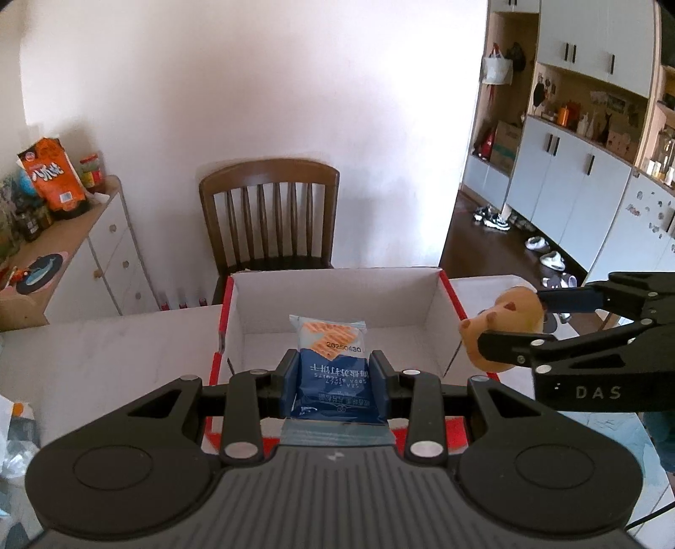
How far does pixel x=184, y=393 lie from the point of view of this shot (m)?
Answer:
0.082
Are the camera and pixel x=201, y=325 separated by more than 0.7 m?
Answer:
No
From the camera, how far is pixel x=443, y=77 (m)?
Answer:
0.897
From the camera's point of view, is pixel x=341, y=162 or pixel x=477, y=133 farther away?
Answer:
pixel x=477, y=133
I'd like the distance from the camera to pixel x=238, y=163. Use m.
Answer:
0.940
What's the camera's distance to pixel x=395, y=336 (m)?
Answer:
0.453
